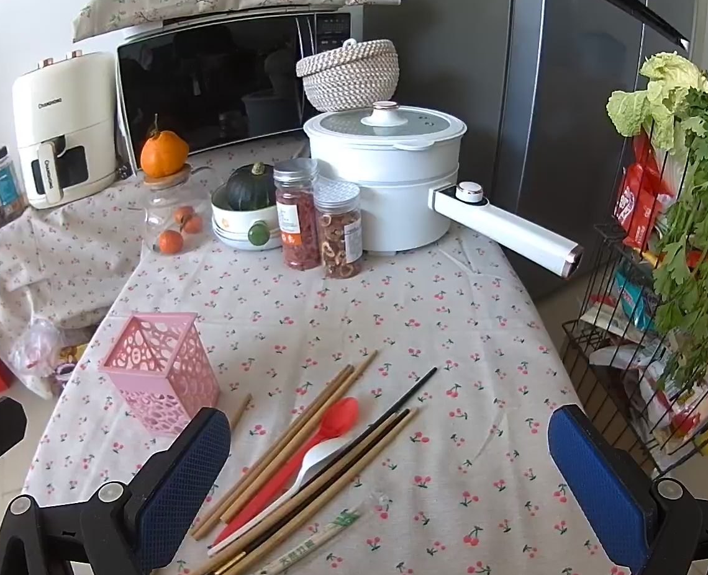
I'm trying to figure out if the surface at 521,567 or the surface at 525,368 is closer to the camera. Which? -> The surface at 521,567
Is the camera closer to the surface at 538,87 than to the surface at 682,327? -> No
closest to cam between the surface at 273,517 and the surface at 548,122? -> The surface at 273,517
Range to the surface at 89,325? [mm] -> About 688 mm
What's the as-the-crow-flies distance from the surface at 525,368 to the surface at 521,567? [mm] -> About 218 mm
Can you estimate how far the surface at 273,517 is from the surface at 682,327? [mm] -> About 387 mm
